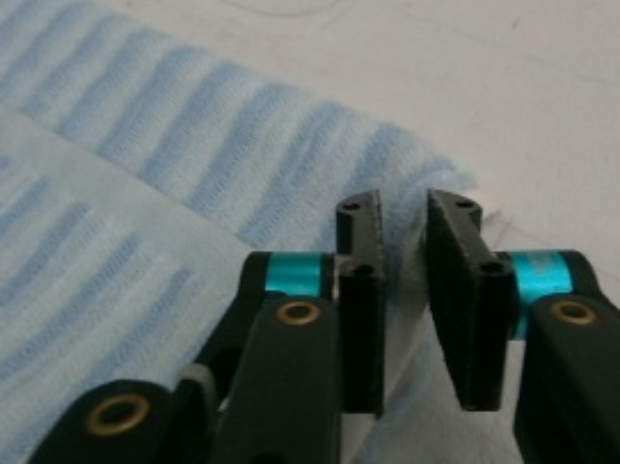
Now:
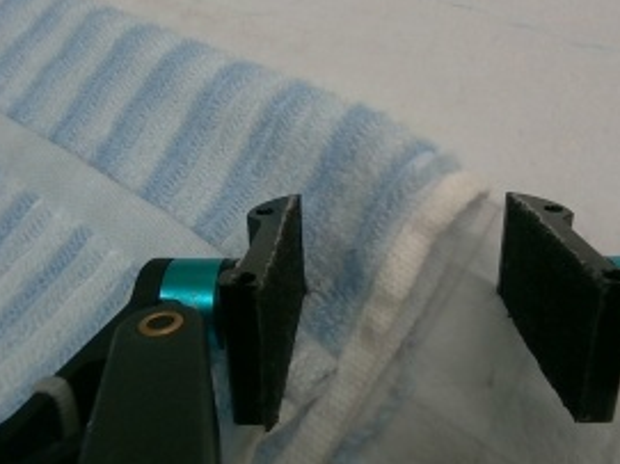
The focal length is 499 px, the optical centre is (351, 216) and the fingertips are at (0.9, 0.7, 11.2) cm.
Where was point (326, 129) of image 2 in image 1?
[360, 143]
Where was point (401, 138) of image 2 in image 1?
[425, 153]
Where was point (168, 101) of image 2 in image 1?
[210, 119]
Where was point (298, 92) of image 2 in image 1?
[332, 111]
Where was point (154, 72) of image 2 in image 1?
[196, 92]
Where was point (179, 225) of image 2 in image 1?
[224, 232]
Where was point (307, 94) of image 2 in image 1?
[341, 113]
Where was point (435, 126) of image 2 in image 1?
[452, 147]
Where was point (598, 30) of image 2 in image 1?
[602, 66]
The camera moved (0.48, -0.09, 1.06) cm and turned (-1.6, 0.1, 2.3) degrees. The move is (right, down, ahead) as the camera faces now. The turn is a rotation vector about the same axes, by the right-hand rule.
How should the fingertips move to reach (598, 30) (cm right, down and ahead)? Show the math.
Same point in image 1: (602, 66)
Lens distortion: small, but the point shifts too little to triangulate reliably
Estimated depth ≈ 14.1 cm
Right of the camera = (x − centre x) × depth ÷ focal length = (598 − 351) × 14.1 ÷ 499 = 7.0 cm
Down from the camera = (y − centre y) × depth ÷ focal length = (30 − 216) × 14.1 ÷ 499 = -5.3 cm
From the fingertips = (right, down, depth) − fingertips = (7.0, -5.3, 14.1) − (0.9, 0.7, 11.2) = (6.1, -6.0, 2.9) cm
Between the fingers? no
